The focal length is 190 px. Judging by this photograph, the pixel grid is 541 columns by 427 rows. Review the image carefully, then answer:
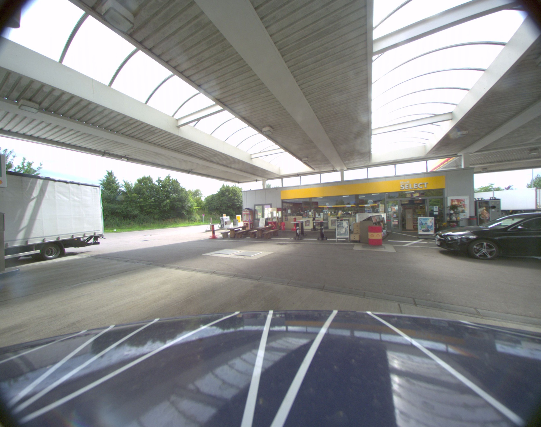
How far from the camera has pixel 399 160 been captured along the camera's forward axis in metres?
12.7

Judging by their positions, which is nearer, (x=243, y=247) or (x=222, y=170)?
(x=243, y=247)

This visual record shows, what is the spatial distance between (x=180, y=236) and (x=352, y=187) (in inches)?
629

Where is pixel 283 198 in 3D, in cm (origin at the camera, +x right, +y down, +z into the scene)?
(107, -159, 1726)

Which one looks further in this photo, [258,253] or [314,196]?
[314,196]

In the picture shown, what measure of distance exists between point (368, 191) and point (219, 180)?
12.4 m

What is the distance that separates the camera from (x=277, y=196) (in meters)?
17.6

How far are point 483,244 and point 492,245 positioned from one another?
0.40 meters

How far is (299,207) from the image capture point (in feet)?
69.6

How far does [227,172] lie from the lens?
45.9 ft

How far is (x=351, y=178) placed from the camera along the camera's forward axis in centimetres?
1481

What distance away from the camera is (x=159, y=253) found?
31.6ft

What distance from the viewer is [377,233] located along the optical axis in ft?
28.2

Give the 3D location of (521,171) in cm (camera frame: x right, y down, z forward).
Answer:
(2275, -405, 1730)

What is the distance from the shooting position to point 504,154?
12.2 metres

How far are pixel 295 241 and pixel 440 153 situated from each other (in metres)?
10.2

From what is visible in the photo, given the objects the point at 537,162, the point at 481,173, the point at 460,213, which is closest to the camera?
the point at 460,213

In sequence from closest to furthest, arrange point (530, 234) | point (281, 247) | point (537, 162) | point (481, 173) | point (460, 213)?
1. point (530, 234)
2. point (281, 247)
3. point (460, 213)
4. point (537, 162)
5. point (481, 173)

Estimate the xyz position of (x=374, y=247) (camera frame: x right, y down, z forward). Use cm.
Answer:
(468, 145, 868)

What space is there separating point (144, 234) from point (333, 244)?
20.8 m

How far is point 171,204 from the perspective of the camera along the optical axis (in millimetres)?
31529

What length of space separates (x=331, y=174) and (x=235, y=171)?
7804 mm

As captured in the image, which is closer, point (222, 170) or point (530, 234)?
point (530, 234)
